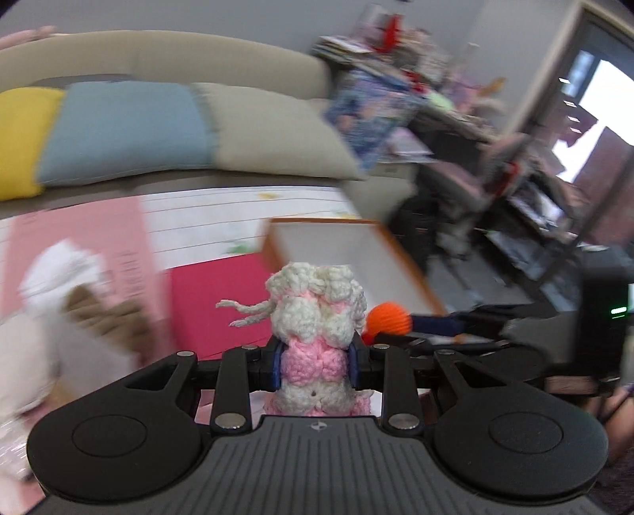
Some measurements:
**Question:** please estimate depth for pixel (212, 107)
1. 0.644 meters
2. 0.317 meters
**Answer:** 1

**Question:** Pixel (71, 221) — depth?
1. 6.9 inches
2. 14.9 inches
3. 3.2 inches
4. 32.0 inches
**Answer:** 2

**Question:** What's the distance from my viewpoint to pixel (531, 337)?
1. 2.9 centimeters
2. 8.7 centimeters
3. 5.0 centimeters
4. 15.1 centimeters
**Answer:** 4

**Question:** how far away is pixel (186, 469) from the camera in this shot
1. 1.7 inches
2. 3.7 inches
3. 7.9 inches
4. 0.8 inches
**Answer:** 1

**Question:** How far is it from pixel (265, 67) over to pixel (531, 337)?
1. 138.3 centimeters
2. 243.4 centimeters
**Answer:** 1

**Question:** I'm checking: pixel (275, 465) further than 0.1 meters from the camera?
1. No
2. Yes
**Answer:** 1

